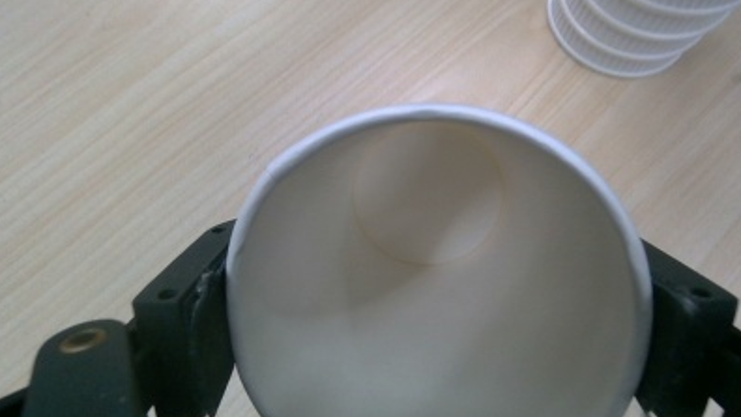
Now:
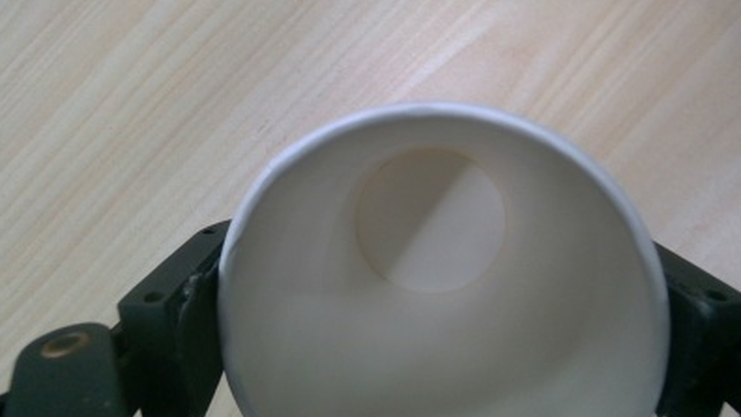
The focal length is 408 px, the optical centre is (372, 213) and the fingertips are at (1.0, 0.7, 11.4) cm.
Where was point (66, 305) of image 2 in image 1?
[45, 303]
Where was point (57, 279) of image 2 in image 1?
[41, 278]
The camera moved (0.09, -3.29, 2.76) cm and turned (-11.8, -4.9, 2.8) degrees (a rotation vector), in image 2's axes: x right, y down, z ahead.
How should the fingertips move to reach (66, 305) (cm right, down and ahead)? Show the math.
Same point in image 1: (45, 303)
Lens distortion: small
With the camera's turn undone = (45, 303) rotated by (11.8, 4.9, -2.8) degrees = (108, 228)
Parallax in y = 228 − 305 = -77 px
Pixels from centre = 228 − 213 = 15 px
Depth = (focal length × move down − pixels from centre × move ahead) / parallax = (408 × (-3.29) − 15 × 2.76) / (-77) = (-1342.32 − 41.4) / (-77) = -1383.72 / (-77) = 18.0 cm
Right of the camera ≈ -13.7 cm
Down from the camera ≈ 4.1 cm
From the fingertips = (right, down, depth) − fingertips = (-13.7, 4.1, 18.0) − (1.0, 0.7, 11.4) = (-14.7, 3.4, 6.6) cm
Between the fingers? no
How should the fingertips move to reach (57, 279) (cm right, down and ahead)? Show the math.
Same point in image 1: (41, 278)
Lens distortion: small
With the camera's turn undone = (41, 278) rotated by (11.8, 4.9, -2.8) degrees = (101, 206)
Parallax in y = 206 − 279 = -73 px
Pixels from centre = 206 − 213 = -7 px
Depth = (focal length × move down − pixels from centre × move ahead) / parallax = (408 × (-3.29) − (-7) × 2.76) / (-73) = (-1342.32 − (-19.32)) / (-73) = -1323 / (-73) = 18.1 cm
Right of the camera ≈ -14.2 cm
Down from the camera ≈ 3.0 cm
From the fingertips = (right, down, depth) − fingertips = (-14.2, 3.0, 18.1) − (1.0, 0.7, 11.4) = (-15.2, 2.3, 6.7) cm
Between the fingers? no
